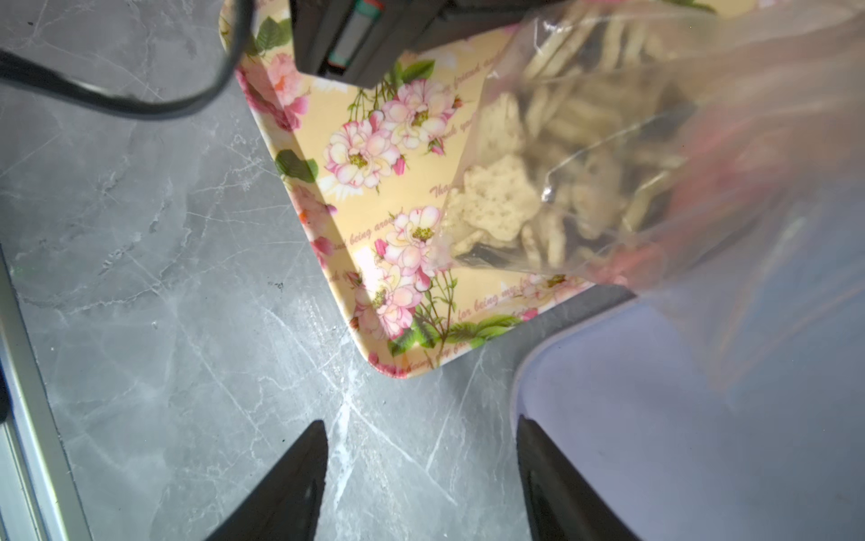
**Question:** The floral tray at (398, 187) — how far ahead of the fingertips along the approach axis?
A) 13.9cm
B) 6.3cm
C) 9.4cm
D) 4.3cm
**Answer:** C) 9.4cm

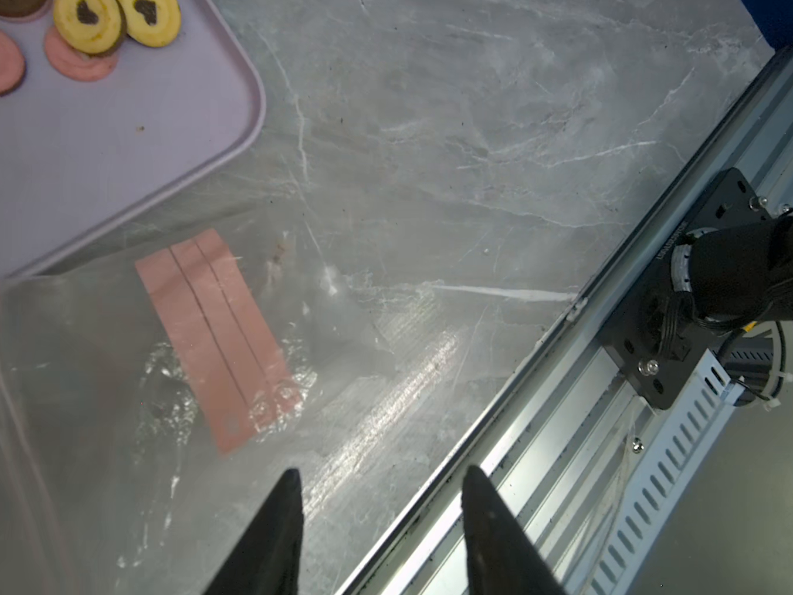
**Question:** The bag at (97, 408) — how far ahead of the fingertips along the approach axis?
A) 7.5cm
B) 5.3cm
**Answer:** A) 7.5cm

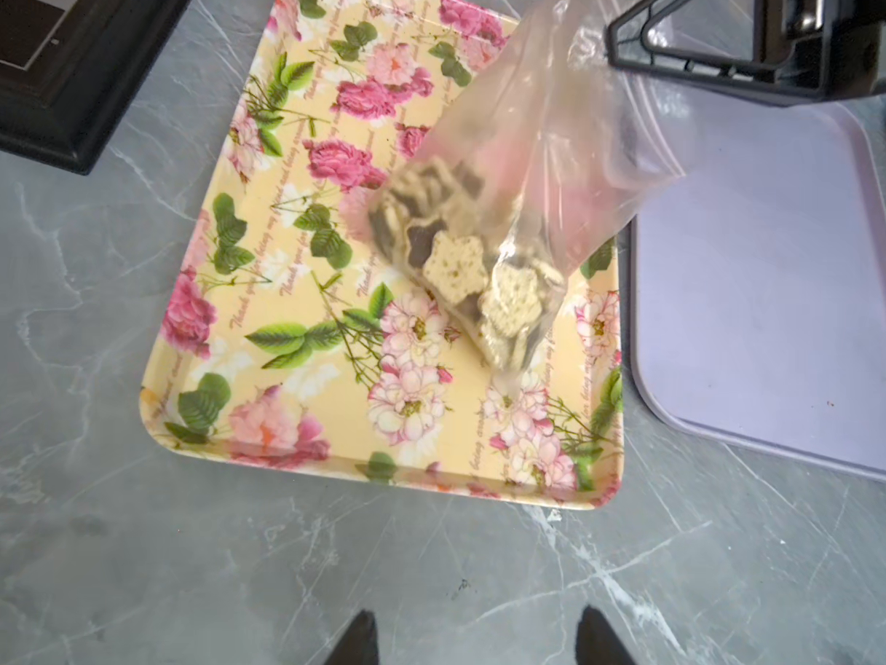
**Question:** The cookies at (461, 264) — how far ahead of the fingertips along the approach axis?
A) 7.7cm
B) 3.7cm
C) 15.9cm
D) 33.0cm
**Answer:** C) 15.9cm

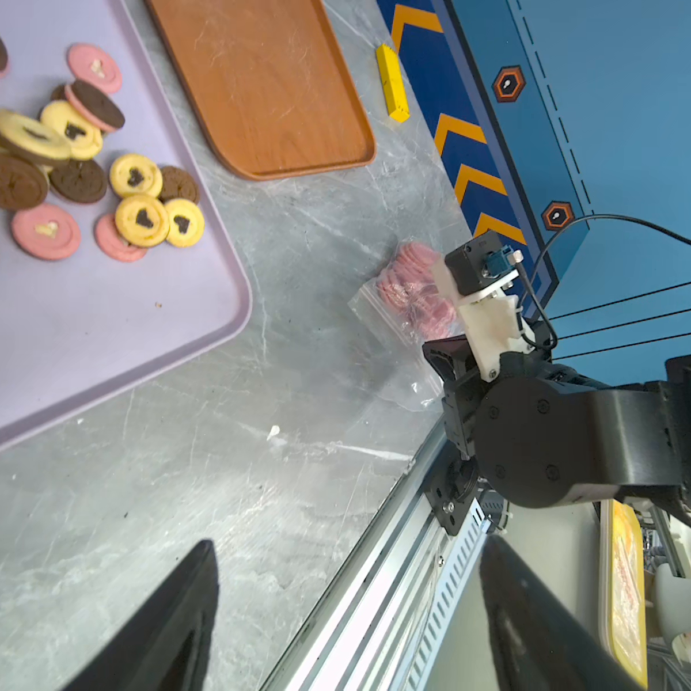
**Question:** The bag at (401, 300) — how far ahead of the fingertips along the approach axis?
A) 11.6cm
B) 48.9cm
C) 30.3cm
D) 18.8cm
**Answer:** C) 30.3cm

